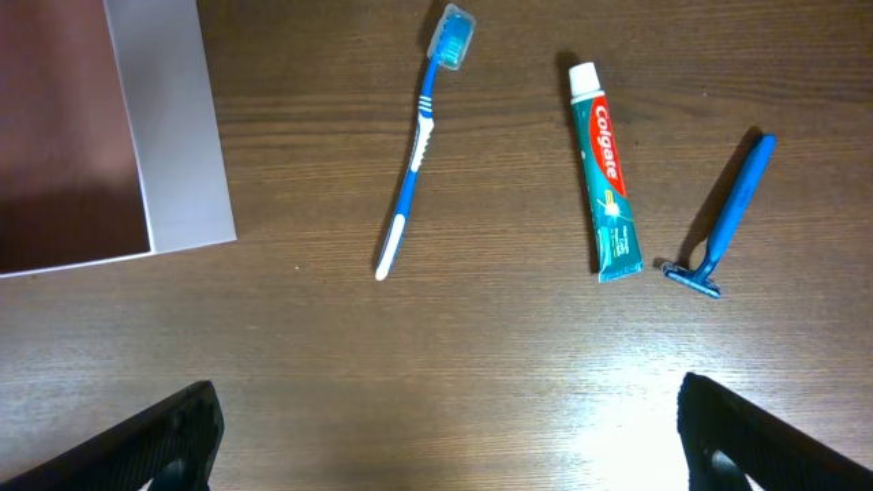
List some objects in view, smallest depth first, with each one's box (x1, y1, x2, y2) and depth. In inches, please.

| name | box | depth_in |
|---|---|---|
| blue disposable razor | [662, 135, 776, 299] | 11.5 |
| blue white toothbrush | [375, 4, 475, 281] | 11.6 |
| toothpaste tube | [569, 63, 644, 282] | 12.0 |
| open cardboard box | [0, 0, 236, 277] | 12.8 |

